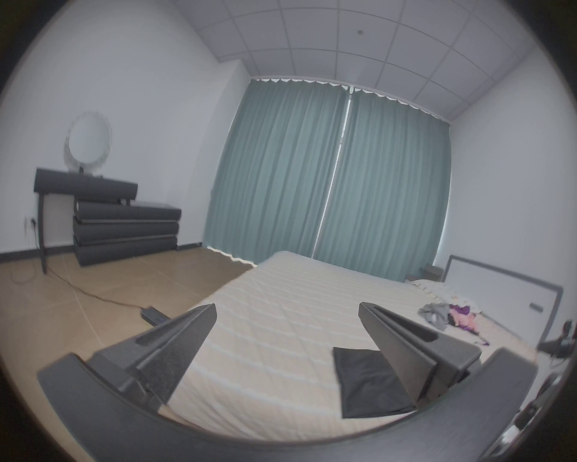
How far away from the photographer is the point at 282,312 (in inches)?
22.08

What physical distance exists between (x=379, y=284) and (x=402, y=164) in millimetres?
1559

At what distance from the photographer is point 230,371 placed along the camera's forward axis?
26.5 cm

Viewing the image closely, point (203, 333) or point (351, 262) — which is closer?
point (203, 333)

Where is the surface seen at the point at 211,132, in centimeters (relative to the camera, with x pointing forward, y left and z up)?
(173.6, 101.0, 131.2)

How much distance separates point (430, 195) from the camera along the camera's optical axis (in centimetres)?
159.3

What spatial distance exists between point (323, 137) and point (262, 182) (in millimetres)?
988

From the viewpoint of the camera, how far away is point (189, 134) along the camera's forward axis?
164.5 centimetres

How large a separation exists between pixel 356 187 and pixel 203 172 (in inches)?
78.32

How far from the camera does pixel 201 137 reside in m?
1.635

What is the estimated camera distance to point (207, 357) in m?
0.280

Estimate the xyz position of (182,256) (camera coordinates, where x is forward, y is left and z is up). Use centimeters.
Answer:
(165.8, 126.5, -30.3)

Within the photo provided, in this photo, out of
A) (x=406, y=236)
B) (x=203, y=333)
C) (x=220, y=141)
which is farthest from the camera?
(x=220, y=141)

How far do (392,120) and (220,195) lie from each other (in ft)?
8.804

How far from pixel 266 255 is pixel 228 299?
1515 mm

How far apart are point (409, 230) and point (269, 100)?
106.01 inches

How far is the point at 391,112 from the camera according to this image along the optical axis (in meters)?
1.612

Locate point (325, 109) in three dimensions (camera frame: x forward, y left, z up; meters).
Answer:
(1.782, -0.513, 1.674)

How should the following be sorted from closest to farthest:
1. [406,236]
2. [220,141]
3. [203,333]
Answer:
1. [203,333]
2. [406,236]
3. [220,141]

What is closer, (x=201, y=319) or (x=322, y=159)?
(x=201, y=319)

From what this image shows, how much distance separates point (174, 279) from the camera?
113.7 cm

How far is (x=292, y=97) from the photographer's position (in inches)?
72.88
